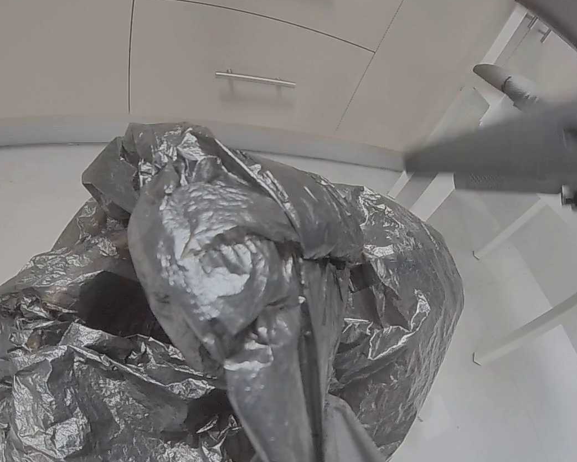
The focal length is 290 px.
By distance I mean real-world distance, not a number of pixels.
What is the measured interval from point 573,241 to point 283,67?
1.086 meters

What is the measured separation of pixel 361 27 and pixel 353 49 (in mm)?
46

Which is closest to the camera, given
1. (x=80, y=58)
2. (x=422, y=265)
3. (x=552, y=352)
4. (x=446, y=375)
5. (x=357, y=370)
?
(x=357, y=370)

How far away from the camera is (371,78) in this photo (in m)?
0.571

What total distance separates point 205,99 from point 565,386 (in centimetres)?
121.7

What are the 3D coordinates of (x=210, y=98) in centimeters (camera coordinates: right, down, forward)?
(-15.6, -26.0, 53.3)

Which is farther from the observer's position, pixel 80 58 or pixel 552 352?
pixel 552 352

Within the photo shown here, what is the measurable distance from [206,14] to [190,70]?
10.5cm

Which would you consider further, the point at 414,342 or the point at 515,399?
the point at 515,399

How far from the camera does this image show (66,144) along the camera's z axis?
556 mm

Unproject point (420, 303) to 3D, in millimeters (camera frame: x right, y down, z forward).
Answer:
(51, 28, 102)

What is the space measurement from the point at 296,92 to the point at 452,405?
0.706 m

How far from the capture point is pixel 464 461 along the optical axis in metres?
0.367

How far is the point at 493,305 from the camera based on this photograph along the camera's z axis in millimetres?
661

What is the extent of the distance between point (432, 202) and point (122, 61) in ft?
1.829

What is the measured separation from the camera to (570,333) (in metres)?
0.685

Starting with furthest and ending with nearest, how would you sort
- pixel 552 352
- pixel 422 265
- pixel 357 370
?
pixel 552 352
pixel 422 265
pixel 357 370

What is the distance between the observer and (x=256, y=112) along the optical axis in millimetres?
585

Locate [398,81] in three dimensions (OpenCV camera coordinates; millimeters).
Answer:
(246, -347, 587)

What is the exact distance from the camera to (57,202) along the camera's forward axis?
0.467m

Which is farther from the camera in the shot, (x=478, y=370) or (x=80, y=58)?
(x=478, y=370)

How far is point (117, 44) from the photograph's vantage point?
1.298 feet

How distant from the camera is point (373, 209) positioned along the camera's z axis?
0.430 ft
